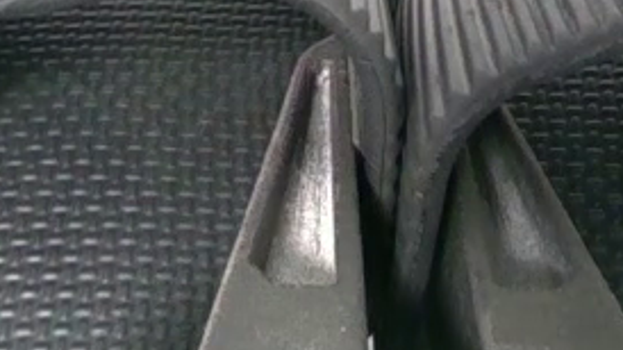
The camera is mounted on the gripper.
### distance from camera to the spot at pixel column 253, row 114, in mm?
Close to 157 millimeters.

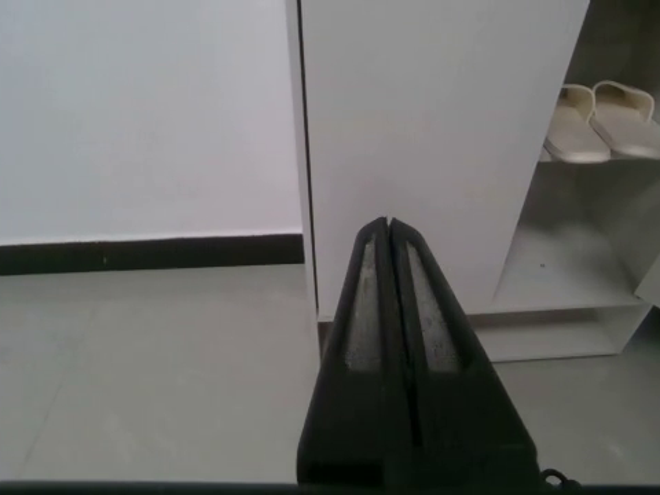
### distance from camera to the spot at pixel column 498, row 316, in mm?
Close to 736 millimeters.

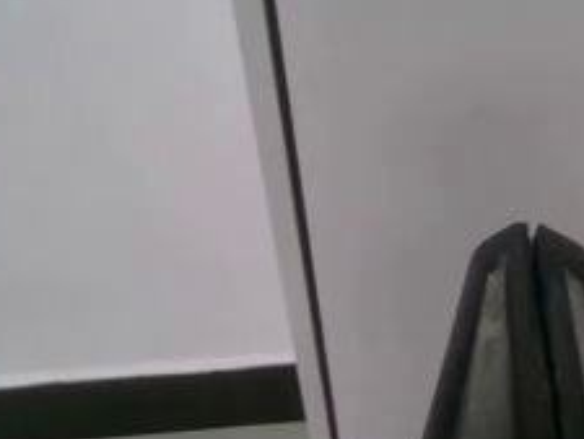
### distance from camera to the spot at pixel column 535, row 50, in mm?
Close to 259 millimeters.

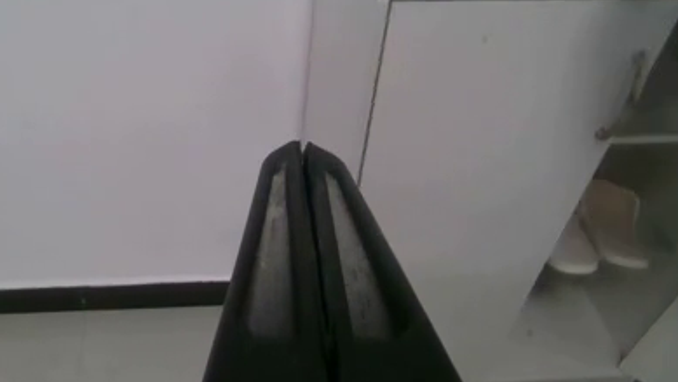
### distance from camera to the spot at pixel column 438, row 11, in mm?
Close to 438 millimeters.

